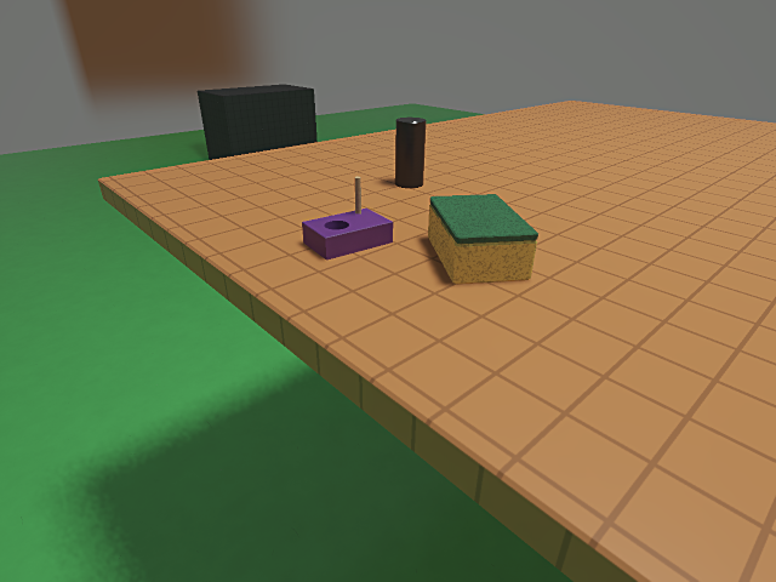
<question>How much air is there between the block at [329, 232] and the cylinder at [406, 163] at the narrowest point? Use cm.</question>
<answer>About 14 centimeters</answer>
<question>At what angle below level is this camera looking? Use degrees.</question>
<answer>About 29°</answer>
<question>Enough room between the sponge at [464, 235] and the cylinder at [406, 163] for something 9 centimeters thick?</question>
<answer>Yes</answer>
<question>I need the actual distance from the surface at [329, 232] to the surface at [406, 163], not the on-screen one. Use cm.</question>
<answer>About 21 centimeters</answer>
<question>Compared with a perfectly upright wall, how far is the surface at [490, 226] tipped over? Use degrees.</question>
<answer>About 90°</answer>
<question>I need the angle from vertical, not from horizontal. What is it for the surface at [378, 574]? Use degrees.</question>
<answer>About 90°</answer>
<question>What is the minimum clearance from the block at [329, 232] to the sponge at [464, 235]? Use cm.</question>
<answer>About 3 centimeters</answer>
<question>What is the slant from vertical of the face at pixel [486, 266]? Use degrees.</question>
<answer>About 0°</answer>
